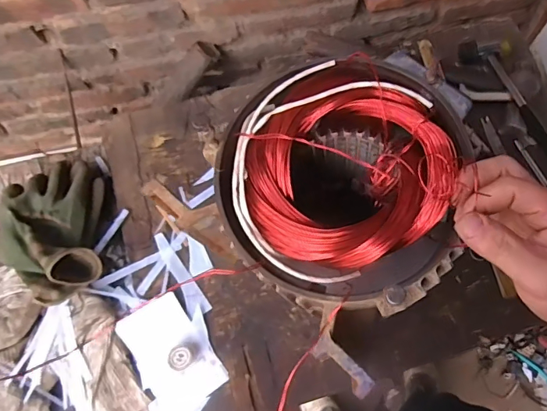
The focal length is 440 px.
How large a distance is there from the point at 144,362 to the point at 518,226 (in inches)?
19.97

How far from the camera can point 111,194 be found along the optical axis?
683 mm

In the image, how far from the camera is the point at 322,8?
86.7 centimetres

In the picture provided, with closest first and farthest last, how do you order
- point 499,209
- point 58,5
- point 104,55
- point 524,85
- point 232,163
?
point 499,209, point 232,163, point 524,85, point 58,5, point 104,55

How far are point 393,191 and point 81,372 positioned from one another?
492mm

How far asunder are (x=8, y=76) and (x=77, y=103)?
0.129m

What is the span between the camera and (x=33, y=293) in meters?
0.610

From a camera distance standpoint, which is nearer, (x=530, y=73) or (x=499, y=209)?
(x=499, y=209)

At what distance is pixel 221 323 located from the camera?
62.6cm

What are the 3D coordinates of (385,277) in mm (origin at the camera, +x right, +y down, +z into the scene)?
(105, 67, 399)

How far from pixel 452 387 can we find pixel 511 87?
1009mm

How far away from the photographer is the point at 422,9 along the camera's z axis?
0.903 m

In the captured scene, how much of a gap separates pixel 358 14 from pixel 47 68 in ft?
2.004

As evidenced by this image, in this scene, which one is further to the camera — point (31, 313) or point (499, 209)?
point (31, 313)

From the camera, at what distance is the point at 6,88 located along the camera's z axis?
0.967m

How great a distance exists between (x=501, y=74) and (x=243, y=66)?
56.4 centimetres

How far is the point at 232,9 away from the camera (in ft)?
2.745

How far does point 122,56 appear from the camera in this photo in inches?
36.27

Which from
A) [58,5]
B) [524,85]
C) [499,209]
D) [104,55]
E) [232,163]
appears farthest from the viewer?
[104,55]

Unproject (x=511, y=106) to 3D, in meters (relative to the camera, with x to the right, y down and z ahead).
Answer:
(0.344, -0.143, 0.600)

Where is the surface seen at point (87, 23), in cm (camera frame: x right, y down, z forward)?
(-31.3, -31.4, 82.6)

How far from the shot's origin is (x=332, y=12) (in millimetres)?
881

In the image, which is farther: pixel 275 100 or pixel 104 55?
pixel 104 55
